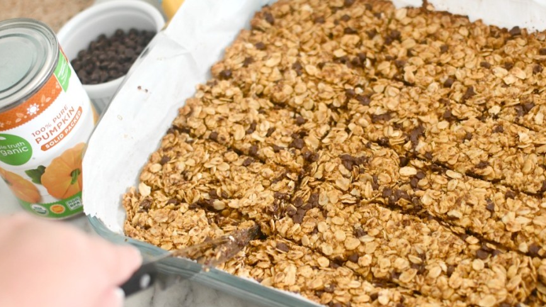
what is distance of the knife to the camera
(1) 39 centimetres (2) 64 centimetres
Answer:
2
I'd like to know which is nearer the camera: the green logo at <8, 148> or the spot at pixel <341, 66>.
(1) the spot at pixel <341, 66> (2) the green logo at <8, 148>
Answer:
2
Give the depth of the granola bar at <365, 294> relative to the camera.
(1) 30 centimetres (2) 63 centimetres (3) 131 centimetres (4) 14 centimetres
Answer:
2
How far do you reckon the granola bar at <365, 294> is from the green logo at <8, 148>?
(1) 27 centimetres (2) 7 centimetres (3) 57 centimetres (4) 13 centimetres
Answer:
1
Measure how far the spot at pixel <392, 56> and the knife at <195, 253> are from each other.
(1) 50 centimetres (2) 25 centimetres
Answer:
2
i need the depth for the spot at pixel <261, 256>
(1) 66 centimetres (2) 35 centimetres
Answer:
1
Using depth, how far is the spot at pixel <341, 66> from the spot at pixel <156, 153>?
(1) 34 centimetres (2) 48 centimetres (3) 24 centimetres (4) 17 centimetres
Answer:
4
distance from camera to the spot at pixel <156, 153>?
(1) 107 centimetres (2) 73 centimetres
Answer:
2
